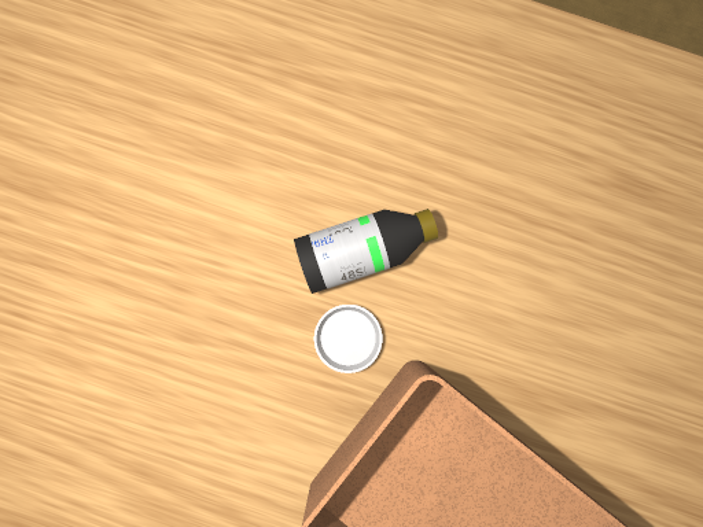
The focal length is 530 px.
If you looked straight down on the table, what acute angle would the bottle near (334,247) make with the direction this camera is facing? 70°.
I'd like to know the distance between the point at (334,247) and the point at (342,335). 9.7 centimeters.
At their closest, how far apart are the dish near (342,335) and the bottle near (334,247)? 2.1 centimeters.
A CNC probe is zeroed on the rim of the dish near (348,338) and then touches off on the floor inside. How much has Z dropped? 0.9 centimeters.
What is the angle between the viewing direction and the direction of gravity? 3°.
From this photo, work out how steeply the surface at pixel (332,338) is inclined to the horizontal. 0°.
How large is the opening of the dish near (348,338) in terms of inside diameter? 6.1 centimeters.
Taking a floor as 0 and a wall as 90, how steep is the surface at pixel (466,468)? 0°.
